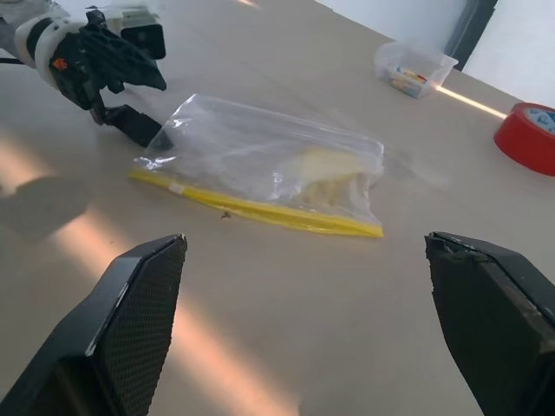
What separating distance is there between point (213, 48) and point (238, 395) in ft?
1.555

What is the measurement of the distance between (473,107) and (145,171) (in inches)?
19.93

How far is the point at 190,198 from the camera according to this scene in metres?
0.280

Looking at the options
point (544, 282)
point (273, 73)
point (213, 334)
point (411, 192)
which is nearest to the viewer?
point (544, 282)

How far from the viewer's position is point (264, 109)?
0.397 metres

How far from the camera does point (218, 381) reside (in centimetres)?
18.4

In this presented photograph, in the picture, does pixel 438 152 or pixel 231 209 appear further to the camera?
pixel 438 152

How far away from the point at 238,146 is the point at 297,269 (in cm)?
14.8

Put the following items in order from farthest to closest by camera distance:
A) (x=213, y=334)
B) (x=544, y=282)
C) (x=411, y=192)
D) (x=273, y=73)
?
(x=273, y=73) > (x=411, y=192) > (x=213, y=334) > (x=544, y=282)

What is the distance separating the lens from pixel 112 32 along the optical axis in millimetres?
275

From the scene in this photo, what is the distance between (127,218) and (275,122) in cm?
19.5

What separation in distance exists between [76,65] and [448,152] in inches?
15.96

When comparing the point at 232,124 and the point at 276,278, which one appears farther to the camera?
the point at 232,124

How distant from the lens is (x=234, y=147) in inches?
13.06

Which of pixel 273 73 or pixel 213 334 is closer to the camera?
pixel 213 334

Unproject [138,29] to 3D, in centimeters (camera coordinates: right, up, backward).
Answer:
(-12.1, 16.1, -30.7)

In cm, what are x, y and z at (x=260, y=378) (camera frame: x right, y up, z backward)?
(-0.7, -9.5, -18.9)

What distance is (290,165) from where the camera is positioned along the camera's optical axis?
1.069ft

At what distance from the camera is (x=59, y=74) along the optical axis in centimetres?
28.1

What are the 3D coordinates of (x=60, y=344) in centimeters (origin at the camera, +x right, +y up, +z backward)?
(-3.6, -2.3, -5.7)

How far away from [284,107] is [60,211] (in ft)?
0.873

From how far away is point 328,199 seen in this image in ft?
0.988

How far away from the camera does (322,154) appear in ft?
1.141
